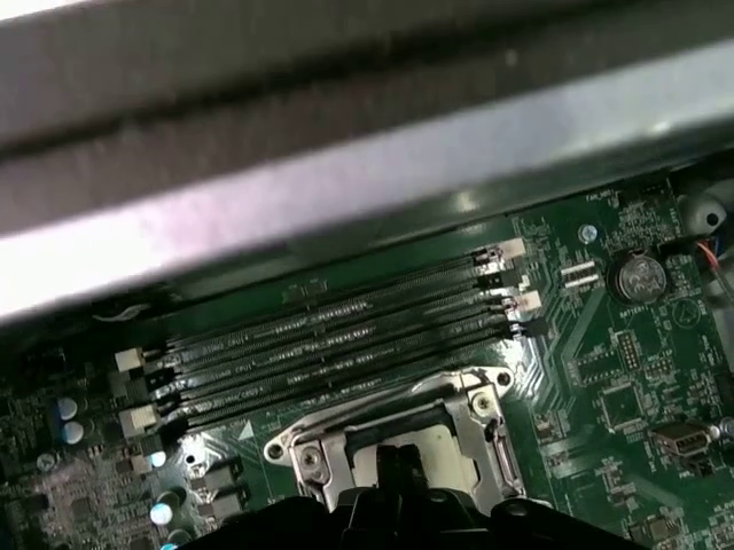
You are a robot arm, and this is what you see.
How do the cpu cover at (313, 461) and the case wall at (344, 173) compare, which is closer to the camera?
the case wall

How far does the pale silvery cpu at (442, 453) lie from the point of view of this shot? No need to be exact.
approximately 17 cm

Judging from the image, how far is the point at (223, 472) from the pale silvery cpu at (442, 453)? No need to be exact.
approximately 8 cm

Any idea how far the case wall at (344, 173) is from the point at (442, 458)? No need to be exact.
approximately 16 cm

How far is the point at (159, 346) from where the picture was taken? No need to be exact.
approximately 17 cm

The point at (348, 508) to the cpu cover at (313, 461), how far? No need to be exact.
approximately 7 cm

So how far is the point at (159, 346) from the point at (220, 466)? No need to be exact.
approximately 5 cm

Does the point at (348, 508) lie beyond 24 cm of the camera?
no

